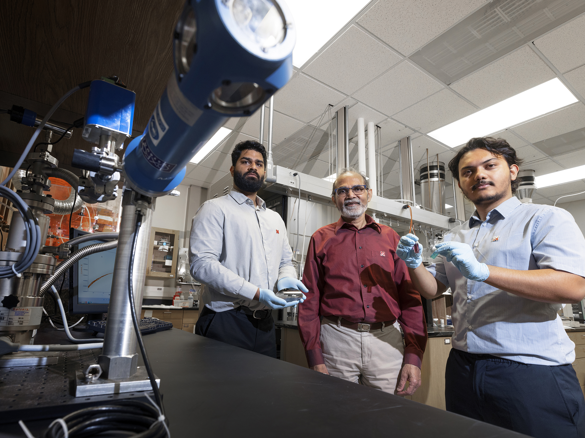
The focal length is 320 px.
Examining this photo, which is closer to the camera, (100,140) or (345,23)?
(100,140)

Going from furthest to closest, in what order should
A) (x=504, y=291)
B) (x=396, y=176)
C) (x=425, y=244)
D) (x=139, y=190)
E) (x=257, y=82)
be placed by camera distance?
(x=396, y=176) > (x=425, y=244) > (x=504, y=291) > (x=139, y=190) > (x=257, y=82)

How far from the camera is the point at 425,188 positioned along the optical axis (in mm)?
3620

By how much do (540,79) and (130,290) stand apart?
3.50 metres

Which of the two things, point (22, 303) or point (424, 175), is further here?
point (424, 175)

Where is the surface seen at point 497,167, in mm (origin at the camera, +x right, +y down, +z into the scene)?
(779, -196, 1210)

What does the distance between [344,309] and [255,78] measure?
1296mm

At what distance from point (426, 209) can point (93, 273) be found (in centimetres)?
312

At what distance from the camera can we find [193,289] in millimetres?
4677

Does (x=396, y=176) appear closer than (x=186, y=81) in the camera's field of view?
No

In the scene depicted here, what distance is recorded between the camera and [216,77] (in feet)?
0.80

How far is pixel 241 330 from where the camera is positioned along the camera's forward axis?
1195 mm

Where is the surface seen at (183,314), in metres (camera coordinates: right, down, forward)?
(-1.22, 1.08, 3.63)

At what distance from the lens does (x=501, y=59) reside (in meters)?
2.50

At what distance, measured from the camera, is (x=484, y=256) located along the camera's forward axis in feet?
3.75

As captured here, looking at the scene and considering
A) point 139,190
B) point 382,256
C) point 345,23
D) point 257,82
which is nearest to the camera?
point 257,82

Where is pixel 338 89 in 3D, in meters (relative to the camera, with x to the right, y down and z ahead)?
(0.41, -1.17, 2.88)

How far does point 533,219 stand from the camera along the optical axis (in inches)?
42.0

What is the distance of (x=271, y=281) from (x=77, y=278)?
76 cm

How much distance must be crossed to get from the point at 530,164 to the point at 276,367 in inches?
200

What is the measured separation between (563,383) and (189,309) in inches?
134

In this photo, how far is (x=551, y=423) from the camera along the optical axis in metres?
0.88

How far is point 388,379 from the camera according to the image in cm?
136
